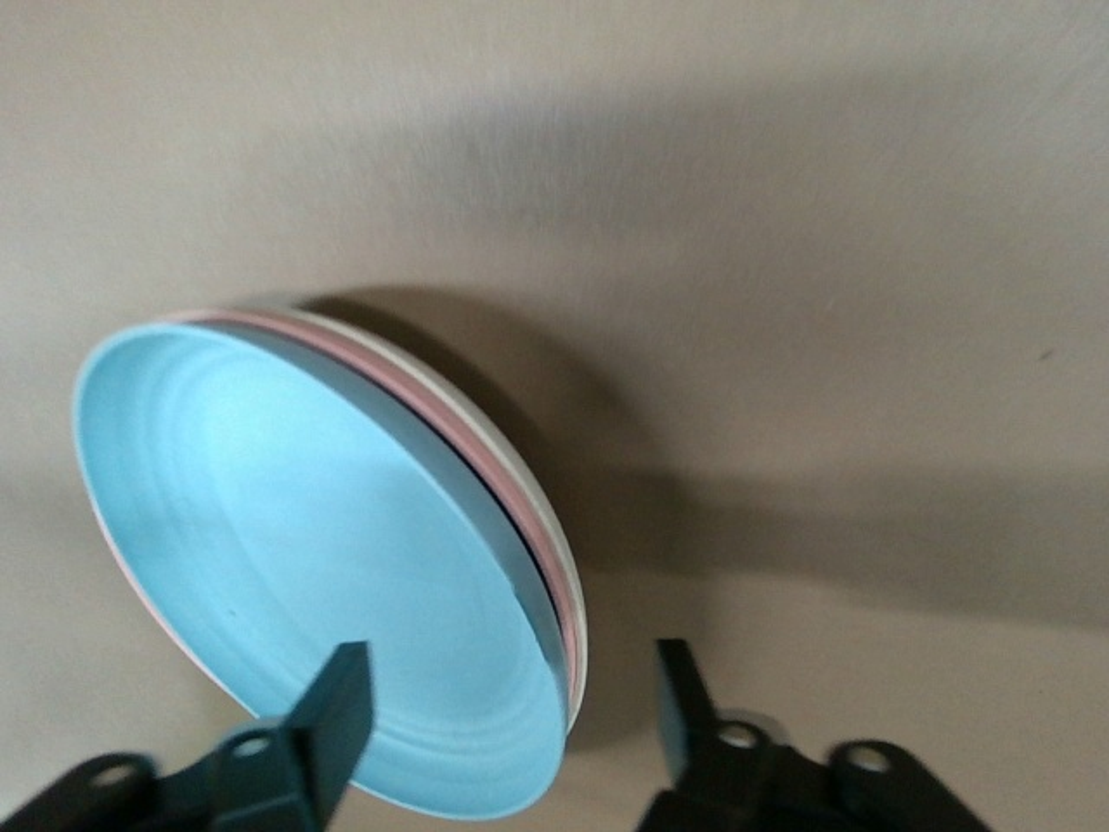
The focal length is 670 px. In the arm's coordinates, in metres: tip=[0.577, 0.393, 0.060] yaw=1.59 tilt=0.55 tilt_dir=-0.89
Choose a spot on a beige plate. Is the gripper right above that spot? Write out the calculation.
Beige plate: at (576, 626)
Where the gripper would land: (553, 607)
Offset right in the picture ≈ 0.005 m
Offset up in the picture ≈ -0.007 m
Picture right, in the arm's axes = (cos(yaw), sin(yaw)) = (cos(1.59), sin(1.59)) = (-0.019, 1.000)
Picture up, in the arm's axes = (-sin(yaw), cos(yaw)) = (-1.000, -0.019)
Move = offset right × picture right + offset up × picture up = 0.005 × (-0.019, 1.000) + (-0.007) × (-1.000, -0.019) = (0.007, 0.005) m
Target = tip + move = (0.577, 0.393) + (0.007, 0.005) = (0.584, 0.398) m
Length of the move = √(0.007² + 0.005²) = 0.009 m
Lined up (within 0.02 m)? 0.009 < 0.02, so yes
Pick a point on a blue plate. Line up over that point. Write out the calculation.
Blue plate: at (312, 572)
Where the gripper would land: (553, 607)
Offset right in the picture ≈ -0.107 m
Offset up in the picture ≈ -0.033 m, ignoring height (the point only appears above the landing spot because of the viewpoint)
Picture right, in the arm's axes = (cos(yaw), sin(yaw)) = (cos(1.59), sin(1.59)) = (-0.019, 1.000)
Picture up, in the arm's axes = (-sin(yaw), cos(yaw)) = (-1.000, -0.019)
Move = offset right × picture right + offset up × picture up = -0.107 × (-0.019, 1.000) + (-0.033) × (-1.000, -0.019) = (0.035, -0.106) m
Target = tip + move = (0.577, 0.393) + (0.035, -0.106) = (0.612, 0.287) m
Length of the move = √(0.035² + (-0.106)²) = 0.112 m
Lined up to begin with (within 0.02 m)? 0.112 ≥ 0.02, so no
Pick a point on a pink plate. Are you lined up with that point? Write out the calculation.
Pink plate: at (415, 387)
Where the gripper would land: (553, 607)
Offset right in the picture ≈ -0.035 m
Offset up in the picture ≈ 0.062 m
Picture right, in the arm's axes = (cos(yaw), sin(yaw)) = (cos(1.59), sin(1.59)) = (-0.019, 1.000)
Picture up, in the arm's axes = (-sin(yaw), cos(yaw)) = (-1.000, -0.019)
Move = offset right × picture right + offset up × picture up = -0.035 × (-0.019, 1.000) + 0.062 × (-1.000, -0.019) = (-0.061, -0.036) m
Target = tip + move = (0.577, 0.393) + (-0.061, -0.036) = (0.516, 0.357) m
Length of the move = √((-0.061)² + (-0.036)²) = 0.071 m
Lined up (within 0.02 m)? 0.071 ≥ 0.02, so no
